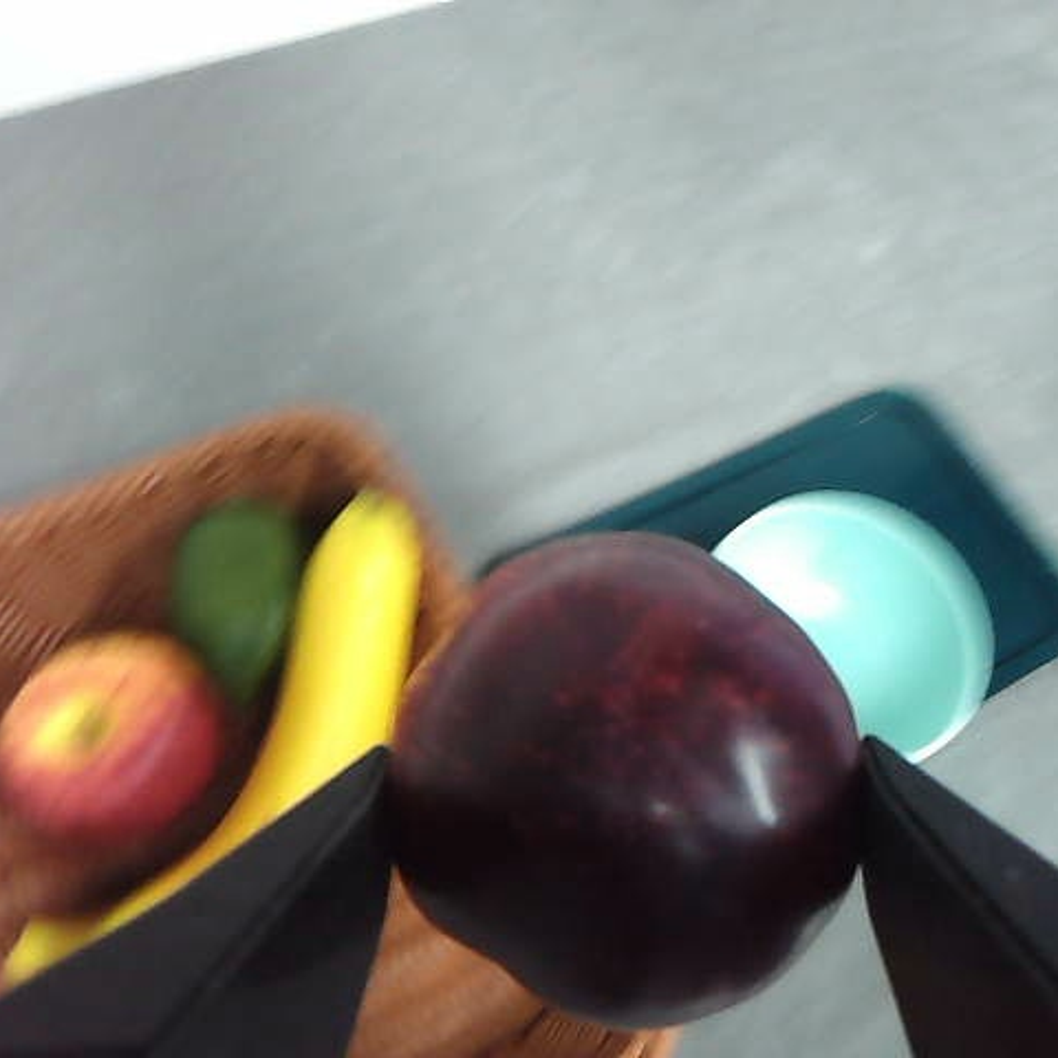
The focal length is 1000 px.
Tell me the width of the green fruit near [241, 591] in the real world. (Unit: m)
0.045 m

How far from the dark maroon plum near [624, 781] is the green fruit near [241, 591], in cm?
31.8 cm

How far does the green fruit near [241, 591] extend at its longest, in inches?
2.9 in

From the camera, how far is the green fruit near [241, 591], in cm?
38.4 cm

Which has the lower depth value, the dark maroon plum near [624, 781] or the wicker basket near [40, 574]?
The dark maroon plum

